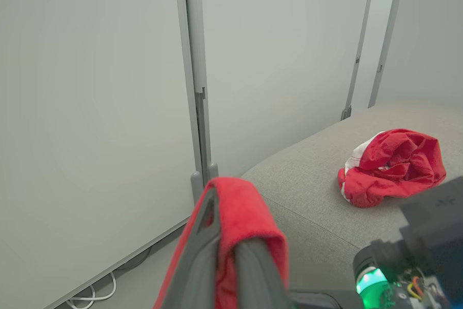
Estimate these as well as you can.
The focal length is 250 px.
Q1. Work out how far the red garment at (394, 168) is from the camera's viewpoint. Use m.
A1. Depth: 0.447 meters.

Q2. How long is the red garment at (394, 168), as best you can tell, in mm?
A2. Roughly 194 millimeters at its longest.

